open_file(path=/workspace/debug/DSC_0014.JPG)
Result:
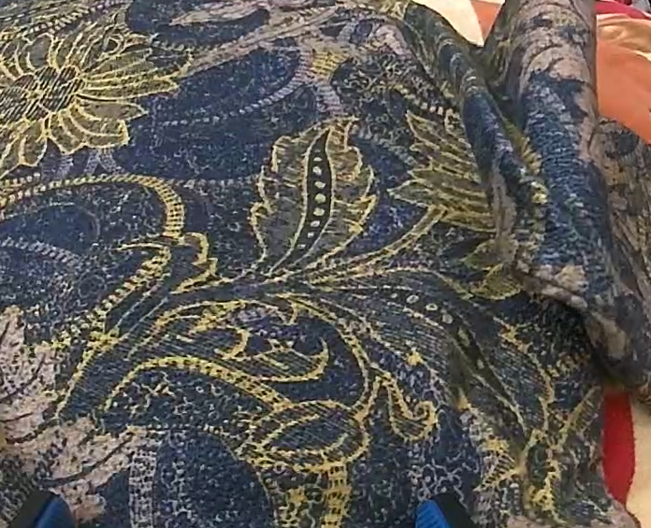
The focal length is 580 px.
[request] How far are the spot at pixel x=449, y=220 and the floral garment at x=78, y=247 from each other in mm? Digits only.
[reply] 107
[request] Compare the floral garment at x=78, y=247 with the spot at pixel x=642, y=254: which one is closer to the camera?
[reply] floral garment at x=78, y=247
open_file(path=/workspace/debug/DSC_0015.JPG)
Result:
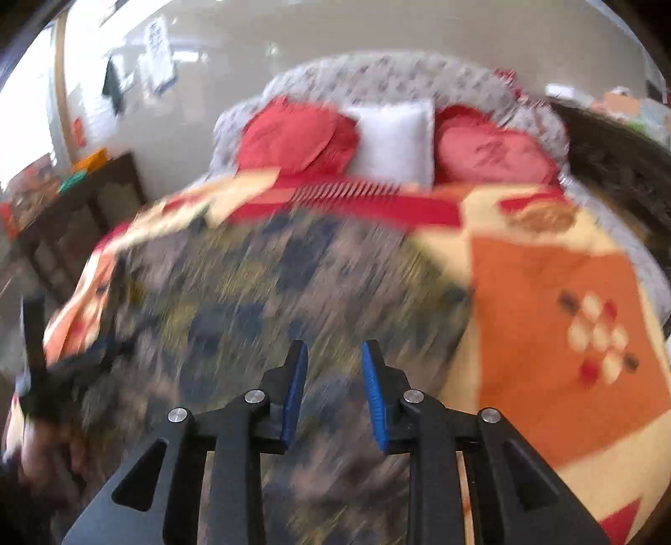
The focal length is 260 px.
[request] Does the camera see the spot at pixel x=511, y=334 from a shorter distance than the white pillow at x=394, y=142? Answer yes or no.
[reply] yes
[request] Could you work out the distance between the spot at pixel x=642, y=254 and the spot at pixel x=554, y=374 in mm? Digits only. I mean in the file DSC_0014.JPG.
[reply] 97
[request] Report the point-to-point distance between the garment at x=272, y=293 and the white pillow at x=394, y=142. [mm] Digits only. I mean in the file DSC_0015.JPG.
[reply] 574
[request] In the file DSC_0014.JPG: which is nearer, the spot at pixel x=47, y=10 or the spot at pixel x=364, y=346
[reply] spot at pixel x=364, y=346
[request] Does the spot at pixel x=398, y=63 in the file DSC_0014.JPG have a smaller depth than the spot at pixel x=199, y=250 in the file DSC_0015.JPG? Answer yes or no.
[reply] yes
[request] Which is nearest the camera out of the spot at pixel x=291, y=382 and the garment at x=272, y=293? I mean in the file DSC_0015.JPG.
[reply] spot at pixel x=291, y=382
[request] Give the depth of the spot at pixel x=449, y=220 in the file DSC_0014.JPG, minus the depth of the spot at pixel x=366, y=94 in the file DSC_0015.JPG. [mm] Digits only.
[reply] -483
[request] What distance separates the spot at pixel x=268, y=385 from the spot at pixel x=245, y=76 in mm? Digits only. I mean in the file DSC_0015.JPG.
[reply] 1314
